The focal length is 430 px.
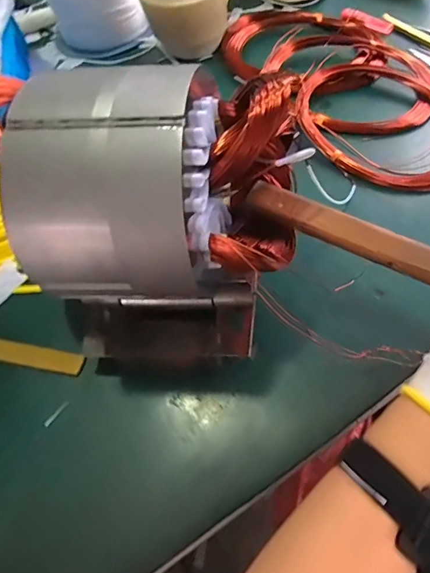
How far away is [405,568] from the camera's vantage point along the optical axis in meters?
0.239

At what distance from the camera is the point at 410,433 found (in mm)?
257

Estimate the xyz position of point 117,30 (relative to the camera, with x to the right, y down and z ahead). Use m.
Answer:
(-0.135, -0.361, 0.581)

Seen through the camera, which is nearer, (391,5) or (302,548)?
(302,548)

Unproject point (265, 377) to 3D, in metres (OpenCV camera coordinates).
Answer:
(0.044, 0.070, 0.363)

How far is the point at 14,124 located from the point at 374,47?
0.468m

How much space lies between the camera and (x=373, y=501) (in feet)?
0.800

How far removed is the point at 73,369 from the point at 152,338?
72 millimetres

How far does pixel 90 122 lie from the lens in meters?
0.234

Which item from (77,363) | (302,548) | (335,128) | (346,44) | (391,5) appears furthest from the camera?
(391,5)

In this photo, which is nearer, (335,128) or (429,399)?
(429,399)

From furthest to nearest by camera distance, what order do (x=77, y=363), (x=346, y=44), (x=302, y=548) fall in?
1. (x=346, y=44)
2. (x=77, y=363)
3. (x=302, y=548)

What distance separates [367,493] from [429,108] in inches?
16.47

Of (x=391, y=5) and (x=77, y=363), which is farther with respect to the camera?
(x=391, y=5)

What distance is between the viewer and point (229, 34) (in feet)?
1.804

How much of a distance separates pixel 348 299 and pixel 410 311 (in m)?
0.053

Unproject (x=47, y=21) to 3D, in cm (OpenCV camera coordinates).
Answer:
(-26.6, -42.9, 68.0)

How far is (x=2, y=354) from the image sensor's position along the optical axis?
0.398 metres

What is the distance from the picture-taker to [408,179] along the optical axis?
0.415m

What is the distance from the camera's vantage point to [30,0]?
718 millimetres

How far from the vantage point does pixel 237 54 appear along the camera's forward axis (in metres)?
0.525

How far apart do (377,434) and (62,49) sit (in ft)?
2.127

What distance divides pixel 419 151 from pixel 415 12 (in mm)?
355
